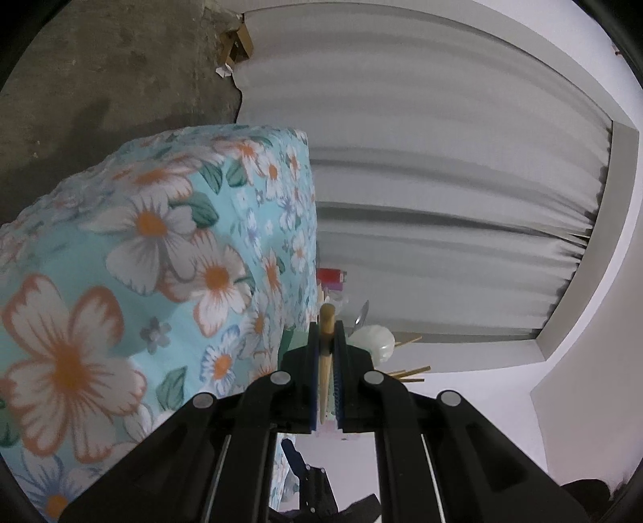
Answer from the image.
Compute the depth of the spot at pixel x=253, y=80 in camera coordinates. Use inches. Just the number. 35.2
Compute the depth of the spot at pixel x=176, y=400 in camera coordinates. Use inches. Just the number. 4.3
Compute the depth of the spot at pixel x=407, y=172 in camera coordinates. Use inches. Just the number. 42.7
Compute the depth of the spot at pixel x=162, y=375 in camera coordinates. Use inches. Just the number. 3.9
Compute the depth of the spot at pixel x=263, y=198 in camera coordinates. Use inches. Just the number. 9.5
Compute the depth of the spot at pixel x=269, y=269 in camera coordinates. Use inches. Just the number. 10.4
